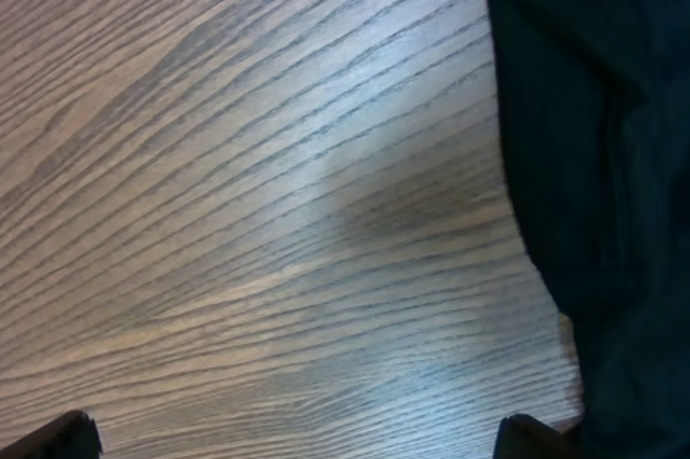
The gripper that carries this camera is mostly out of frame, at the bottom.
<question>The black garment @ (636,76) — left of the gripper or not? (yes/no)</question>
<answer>no</answer>
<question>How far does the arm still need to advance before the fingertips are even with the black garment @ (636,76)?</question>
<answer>0.097 m</answer>
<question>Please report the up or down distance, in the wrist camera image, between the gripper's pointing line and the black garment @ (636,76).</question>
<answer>0.063 m up</answer>
